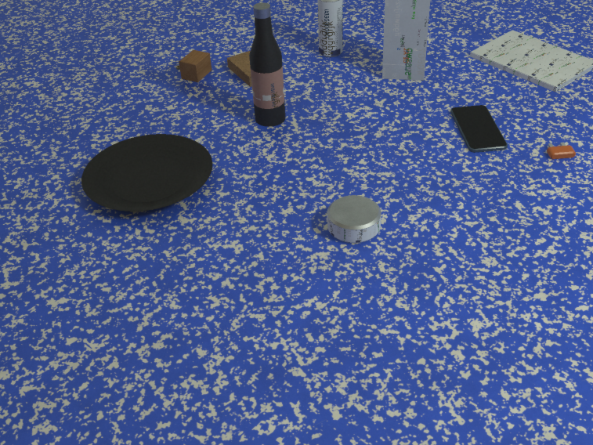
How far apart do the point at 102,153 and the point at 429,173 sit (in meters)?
0.589

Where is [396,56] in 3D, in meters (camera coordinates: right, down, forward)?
(0.205, -0.341, 1.490)

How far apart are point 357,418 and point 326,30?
3.087 feet

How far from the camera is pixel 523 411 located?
0.891m

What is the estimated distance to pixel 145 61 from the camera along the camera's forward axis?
1636 mm

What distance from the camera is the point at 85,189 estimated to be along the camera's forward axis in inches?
48.78

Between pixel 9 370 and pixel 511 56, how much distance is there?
3.827ft

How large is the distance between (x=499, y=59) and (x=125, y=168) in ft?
2.676

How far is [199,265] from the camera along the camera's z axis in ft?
3.657

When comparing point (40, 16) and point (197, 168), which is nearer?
point (197, 168)

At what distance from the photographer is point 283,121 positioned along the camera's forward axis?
4.652 ft

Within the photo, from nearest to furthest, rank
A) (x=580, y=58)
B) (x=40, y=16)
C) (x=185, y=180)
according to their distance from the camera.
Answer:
(x=185, y=180)
(x=580, y=58)
(x=40, y=16)

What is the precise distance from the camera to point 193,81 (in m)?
1.554

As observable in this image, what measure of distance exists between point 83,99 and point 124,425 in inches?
32.90

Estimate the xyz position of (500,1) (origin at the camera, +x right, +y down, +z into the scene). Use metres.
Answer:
(0.502, -0.543, 1.794)

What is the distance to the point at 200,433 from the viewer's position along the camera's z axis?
34.89 inches

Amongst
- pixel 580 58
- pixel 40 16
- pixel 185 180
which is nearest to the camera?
pixel 185 180

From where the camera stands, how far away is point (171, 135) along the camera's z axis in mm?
1355

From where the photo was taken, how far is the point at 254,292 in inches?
41.96

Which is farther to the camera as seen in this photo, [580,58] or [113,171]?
[580,58]

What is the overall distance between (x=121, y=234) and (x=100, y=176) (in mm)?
159

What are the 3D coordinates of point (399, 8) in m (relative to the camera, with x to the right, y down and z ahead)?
(0.202, -0.419, 1.424)
